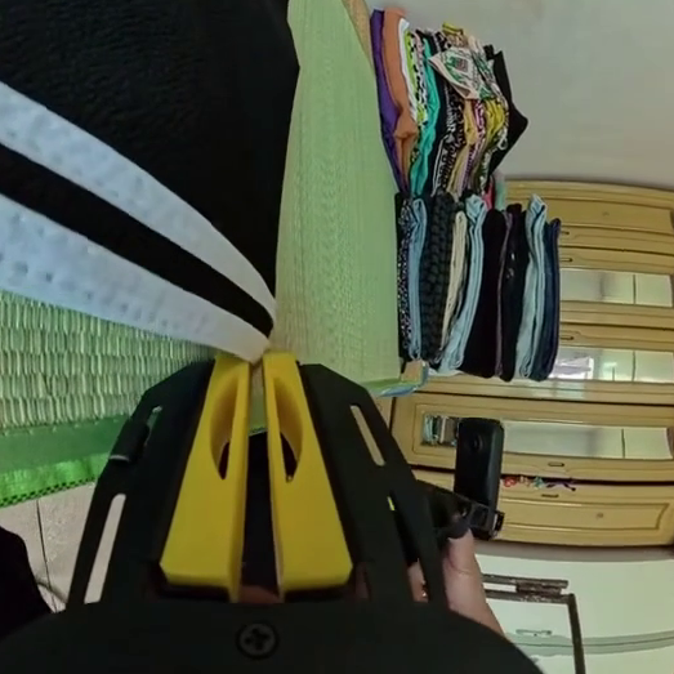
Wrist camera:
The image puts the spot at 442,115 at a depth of 87.6 centimetres.
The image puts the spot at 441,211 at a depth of 100.1 centimetres.
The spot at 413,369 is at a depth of 109.6 centimetres.
